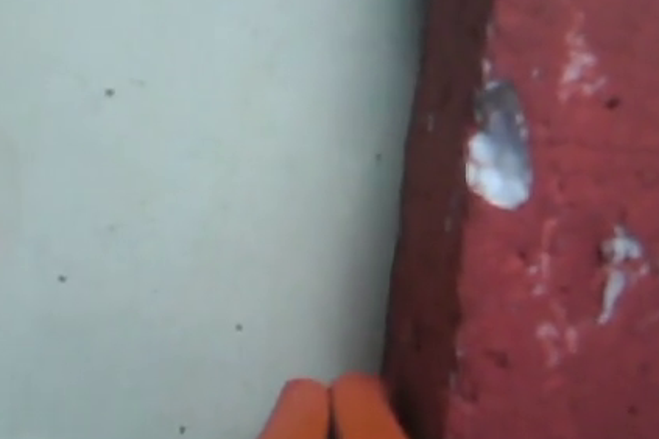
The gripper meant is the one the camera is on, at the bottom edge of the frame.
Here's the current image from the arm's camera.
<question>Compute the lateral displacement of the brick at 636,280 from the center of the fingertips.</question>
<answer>right: 4.0 cm</answer>
